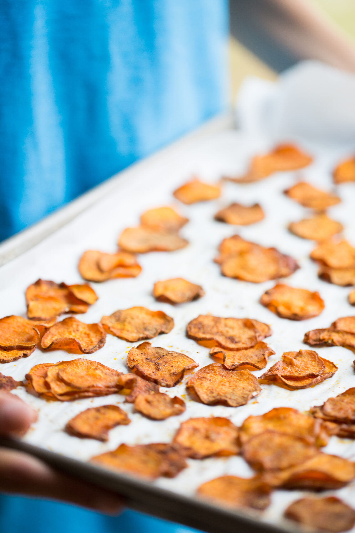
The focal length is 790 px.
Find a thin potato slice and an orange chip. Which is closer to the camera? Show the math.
Thin potato slice: pixel (237, 492), depth ≈ 38.7 cm
Orange chip: pixel (227, 331), depth ≈ 51.1 cm
Comparison: 38.7 < 51.1
Closer to the camera: thin potato slice
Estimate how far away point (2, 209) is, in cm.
62.9
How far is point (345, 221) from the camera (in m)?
0.668
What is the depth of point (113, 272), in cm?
58.0
